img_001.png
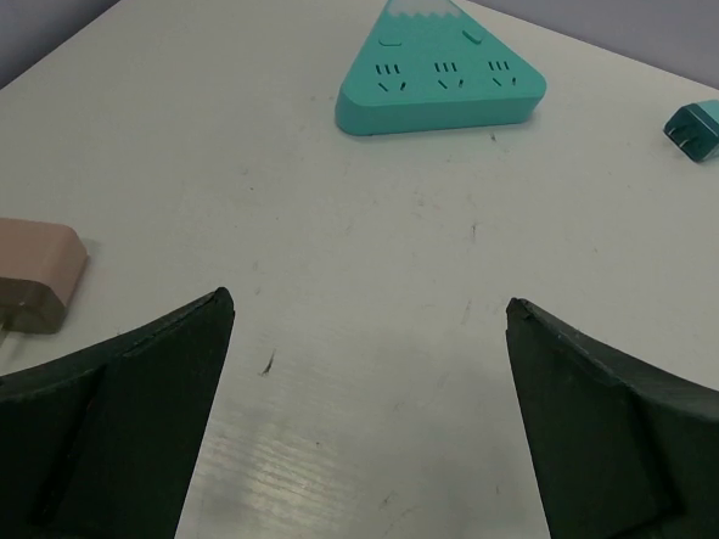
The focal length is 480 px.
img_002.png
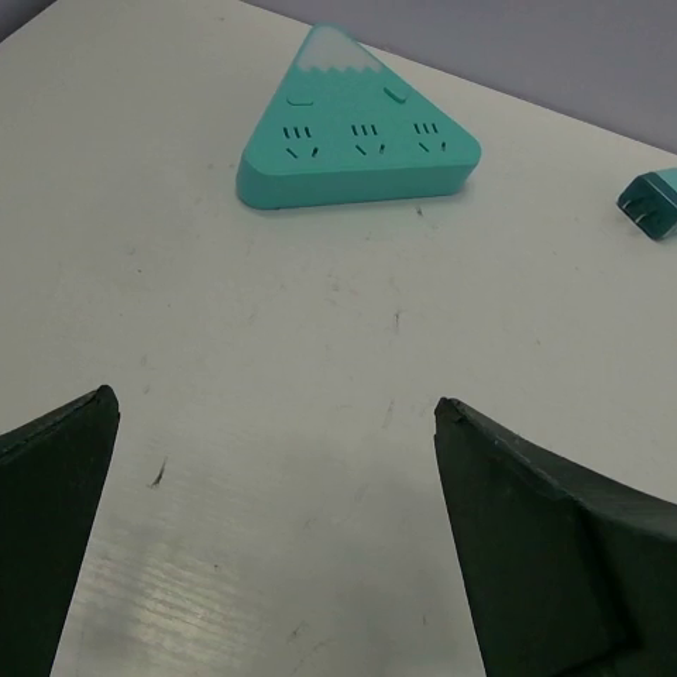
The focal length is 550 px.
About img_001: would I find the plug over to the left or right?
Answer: right
